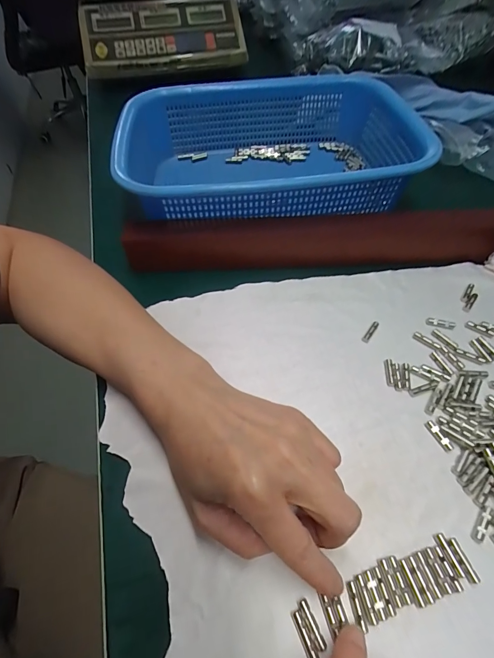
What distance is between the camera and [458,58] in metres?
0.504

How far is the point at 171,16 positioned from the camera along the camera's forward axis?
489 mm

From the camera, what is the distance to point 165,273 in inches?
11.90

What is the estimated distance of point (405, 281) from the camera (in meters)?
0.288

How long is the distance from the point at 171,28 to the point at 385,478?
0.652 m

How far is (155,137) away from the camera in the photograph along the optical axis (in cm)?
37.7

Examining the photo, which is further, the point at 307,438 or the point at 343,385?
the point at 343,385

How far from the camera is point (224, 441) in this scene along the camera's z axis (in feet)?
0.525

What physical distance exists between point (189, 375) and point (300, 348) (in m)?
0.095

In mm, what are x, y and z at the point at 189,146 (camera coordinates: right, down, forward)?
(-72, -229, 404)

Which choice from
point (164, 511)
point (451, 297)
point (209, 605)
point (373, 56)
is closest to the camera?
point (209, 605)

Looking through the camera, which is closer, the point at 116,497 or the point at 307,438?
the point at 307,438

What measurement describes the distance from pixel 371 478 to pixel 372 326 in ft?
0.372

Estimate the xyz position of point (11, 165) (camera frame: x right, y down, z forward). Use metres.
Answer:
(-1.337, -0.931, 1.840)

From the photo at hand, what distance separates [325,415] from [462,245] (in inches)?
8.08

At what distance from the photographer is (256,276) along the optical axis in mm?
295

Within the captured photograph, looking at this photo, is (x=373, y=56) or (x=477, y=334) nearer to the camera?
(x=477, y=334)

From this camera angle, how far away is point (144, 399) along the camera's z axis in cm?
19.1

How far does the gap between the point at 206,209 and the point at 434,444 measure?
0.245m

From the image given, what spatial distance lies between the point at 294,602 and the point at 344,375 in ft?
0.448

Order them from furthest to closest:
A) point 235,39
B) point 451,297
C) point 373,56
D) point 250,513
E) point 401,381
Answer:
point 235,39
point 373,56
point 451,297
point 401,381
point 250,513

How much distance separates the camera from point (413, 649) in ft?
0.506

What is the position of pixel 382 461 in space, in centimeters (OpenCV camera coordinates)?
(8.5, 8.4, 20.4)
